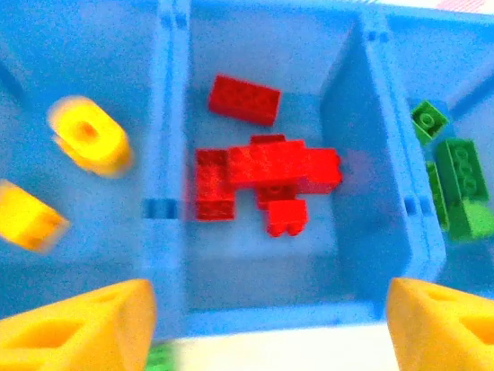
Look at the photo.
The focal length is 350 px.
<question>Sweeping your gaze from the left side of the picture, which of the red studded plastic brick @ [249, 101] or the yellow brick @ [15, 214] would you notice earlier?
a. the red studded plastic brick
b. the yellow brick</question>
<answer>b. the yellow brick</answer>
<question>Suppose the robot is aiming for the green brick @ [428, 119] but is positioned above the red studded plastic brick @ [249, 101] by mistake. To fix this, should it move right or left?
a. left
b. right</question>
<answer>b. right</answer>
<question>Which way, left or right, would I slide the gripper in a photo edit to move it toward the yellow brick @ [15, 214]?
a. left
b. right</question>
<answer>a. left</answer>
